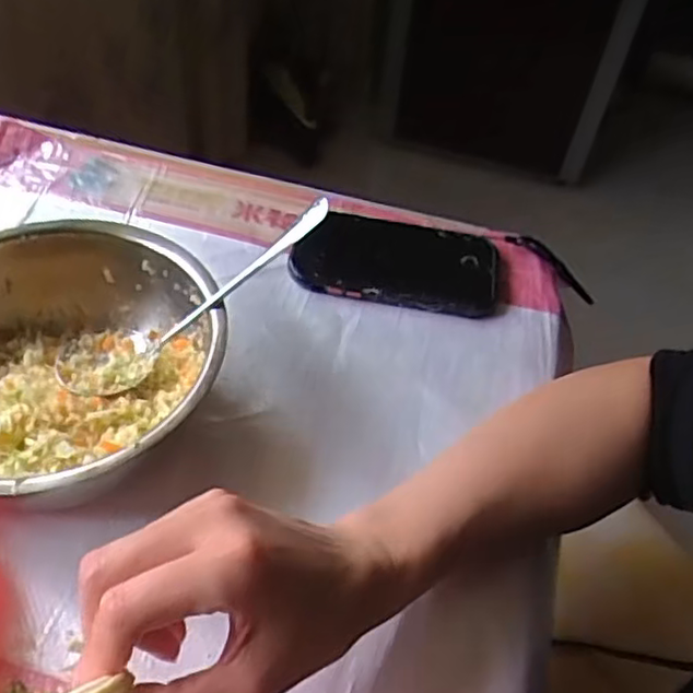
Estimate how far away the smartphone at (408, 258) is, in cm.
53.9
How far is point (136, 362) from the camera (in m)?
0.382
